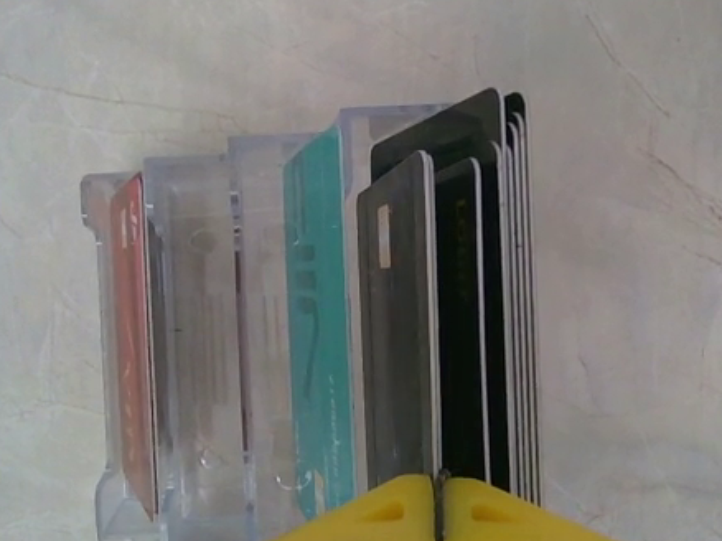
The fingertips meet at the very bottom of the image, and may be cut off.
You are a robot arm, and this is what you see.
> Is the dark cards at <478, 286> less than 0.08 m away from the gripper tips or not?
Yep
